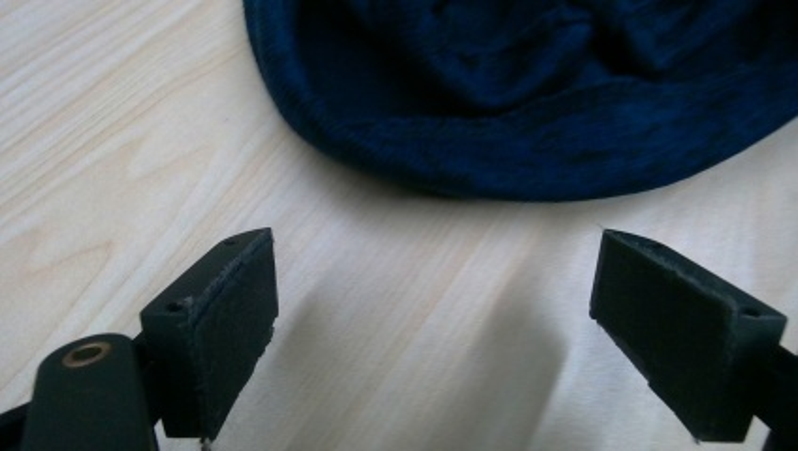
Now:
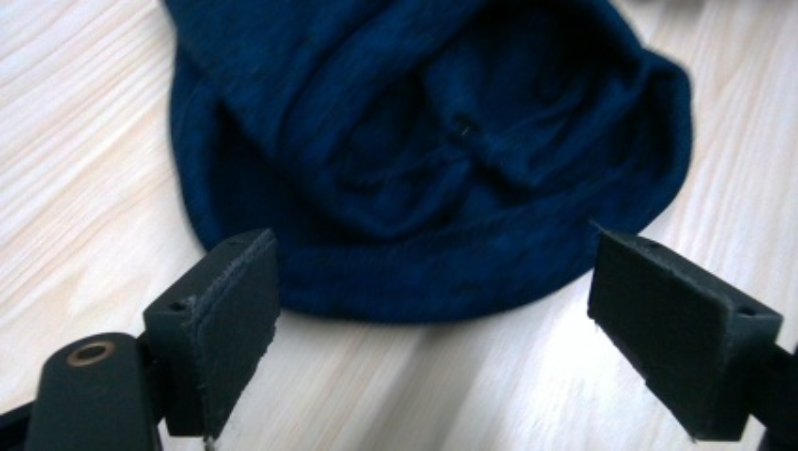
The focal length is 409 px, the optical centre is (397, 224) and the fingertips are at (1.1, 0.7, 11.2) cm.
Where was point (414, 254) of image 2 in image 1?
[522, 123]
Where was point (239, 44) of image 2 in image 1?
out of view
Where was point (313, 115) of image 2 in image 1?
out of view
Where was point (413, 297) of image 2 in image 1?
[523, 167]
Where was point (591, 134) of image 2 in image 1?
[727, 15]
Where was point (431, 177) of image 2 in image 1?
[545, 41]
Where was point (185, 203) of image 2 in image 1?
[261, 76]
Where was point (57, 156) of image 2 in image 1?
[123, 25]
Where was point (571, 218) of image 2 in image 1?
[703, 102]
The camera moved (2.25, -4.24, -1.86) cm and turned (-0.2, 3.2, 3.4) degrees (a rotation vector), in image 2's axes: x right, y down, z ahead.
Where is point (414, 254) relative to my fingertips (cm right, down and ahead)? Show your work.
Match in image 1: (522, 123)
Lens distortion: small
Corrected for the turn = (522, 123) rotated by (0.2, -3.2, -3.4) degrees = (491, 117)
Parallax in y = 117 - 254 = -137 px
Pixels from centre = 117 - 224 = -107 px
Depth = (focal length × move down - pixels from centre × move ahead) / parallax = (409 × (-4.24) - (-107) × (-1.86)) / (-137) = (-1734.16 - 199.02) / (-137) = -1933.18 / (-137) = 14.1 cm
Right of the camera = (x - centre x) × depth / focal length = (414 - 397) × 14.1 / 409 = 0.6 cm
Down from the camera = (y - centre y) × depth / focal length = (254 - 224) × 14.1 / 409 = 1.0 cm
From the fingertips = (right, down, depth) - fingertips = (0.6, 1.0, 14.1) - (1.1, 0.7, 11.2) = (-0.5, 0.3, 2.9) cm
Between the fingers? no
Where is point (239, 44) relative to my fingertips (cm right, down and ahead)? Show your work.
Match in image 1: out of view, so can't triangulate
Depth ≈ 14.8 cm
Right of the camera = (x - centre x) × depth / focal length = (239 - 397) × 14.8 / 409 = -5.7 cm
Down from the camera = (y - centre y) × depth / focal length = (44 - 224) × 14.8 / 409 = -6.5 cm
From the fingertips = (right, down, depth) - fingertips = (-5.7, -6.5, 14.8) - (1.1, 0.7, 11.2) = (-6.8, -7.2, 3.6) cm
Between the fingers? no
